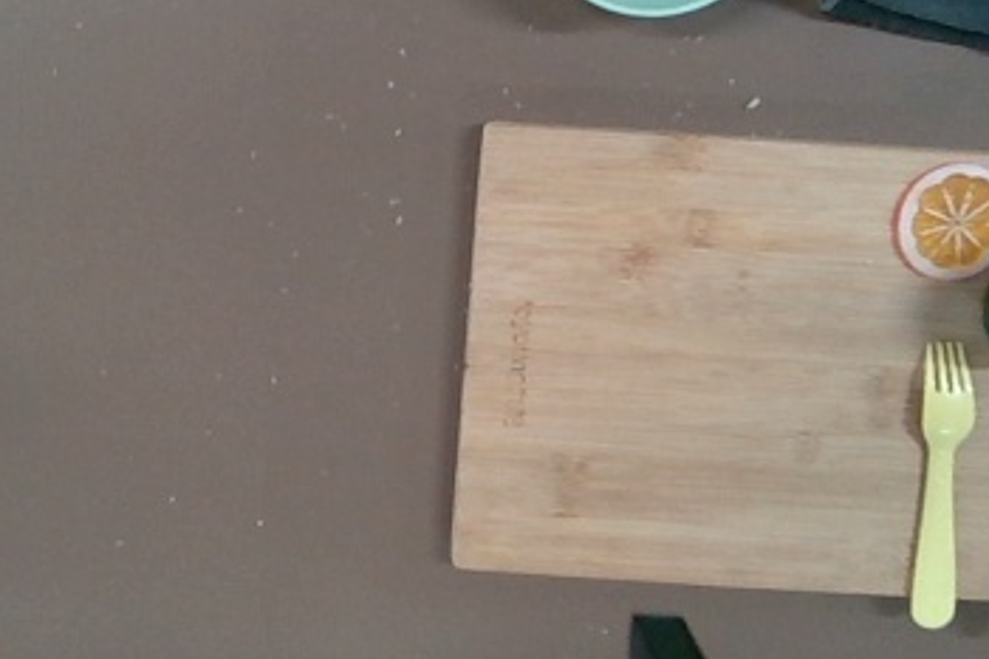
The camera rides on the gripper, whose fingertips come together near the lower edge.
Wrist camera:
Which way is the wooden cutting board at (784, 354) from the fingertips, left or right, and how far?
0.215 meters right
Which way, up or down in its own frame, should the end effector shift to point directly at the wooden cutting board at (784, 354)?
down
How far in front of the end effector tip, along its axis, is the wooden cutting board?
0.384 meters
